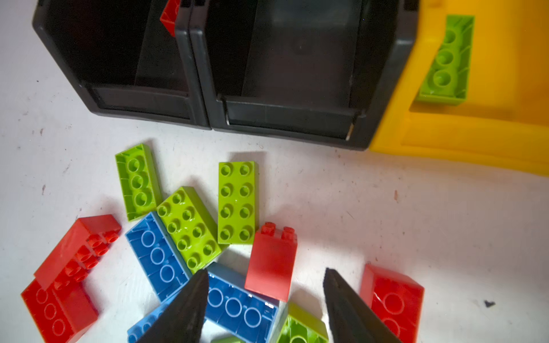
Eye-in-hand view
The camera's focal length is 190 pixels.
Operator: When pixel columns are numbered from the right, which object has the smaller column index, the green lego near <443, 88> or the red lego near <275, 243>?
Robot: The green lego
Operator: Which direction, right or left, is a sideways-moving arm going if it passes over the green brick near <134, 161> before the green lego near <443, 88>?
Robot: Right
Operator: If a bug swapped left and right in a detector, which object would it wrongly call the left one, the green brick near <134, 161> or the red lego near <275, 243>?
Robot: The red lego
